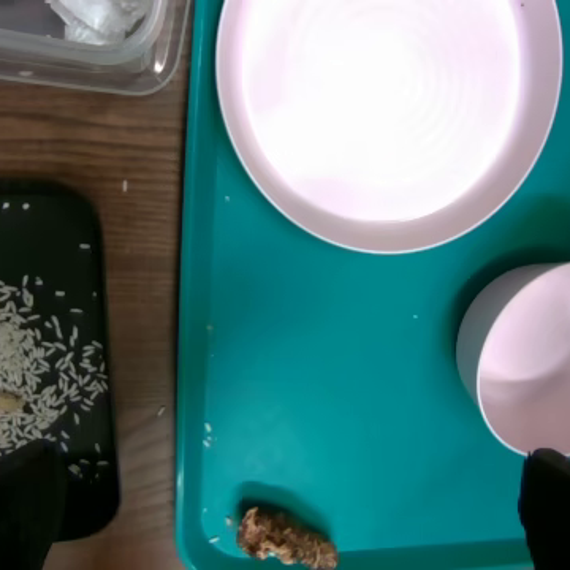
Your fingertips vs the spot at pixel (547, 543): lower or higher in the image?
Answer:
higher
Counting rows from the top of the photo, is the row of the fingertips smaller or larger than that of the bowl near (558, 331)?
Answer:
larger
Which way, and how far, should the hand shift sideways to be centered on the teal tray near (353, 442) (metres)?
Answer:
right 0.038
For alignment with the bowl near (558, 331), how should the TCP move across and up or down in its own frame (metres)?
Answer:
right 0.171, down 0.100
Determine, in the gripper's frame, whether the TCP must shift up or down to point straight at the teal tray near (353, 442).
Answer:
down
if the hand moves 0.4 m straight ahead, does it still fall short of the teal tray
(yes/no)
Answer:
no
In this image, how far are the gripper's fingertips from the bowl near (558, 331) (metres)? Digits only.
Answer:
0.291
